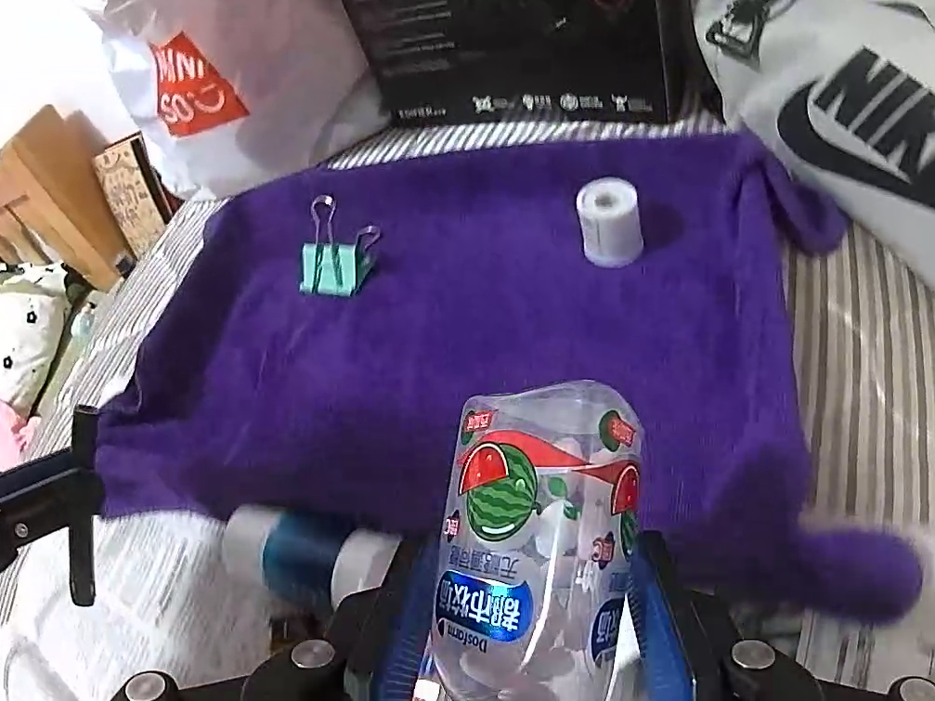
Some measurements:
If the gripper fingers can only open to 2 inches, is the white spool seen at (605, 202) too wide to fit between them? -> No.
With the white spool seen at (605, 202) as the goal, is the required motion of the striped bed cover seen at (915, 428) to the left or to the right in the image? -> Left.
quick one: in the image, would the striped bed cover seen at (915, 428) go down or up to get to the white spool seen at (605, 202)? -> Up.
